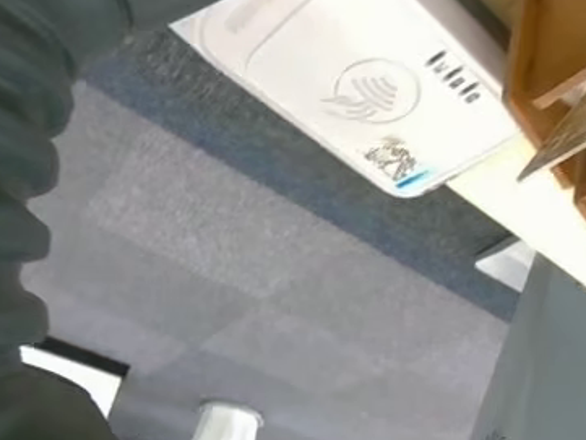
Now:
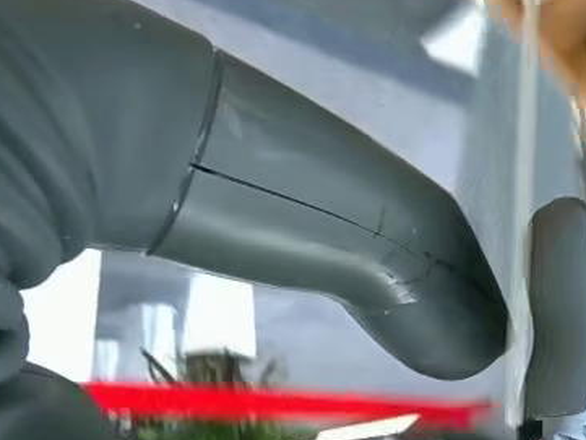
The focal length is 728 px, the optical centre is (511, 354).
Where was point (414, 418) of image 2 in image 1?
out of view
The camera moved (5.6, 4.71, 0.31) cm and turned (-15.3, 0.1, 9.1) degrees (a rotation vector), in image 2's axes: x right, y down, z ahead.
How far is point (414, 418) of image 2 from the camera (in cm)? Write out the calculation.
Same point in image 1: out of view, so can't triangulate
Estimated depth ≈ 179.0 cm
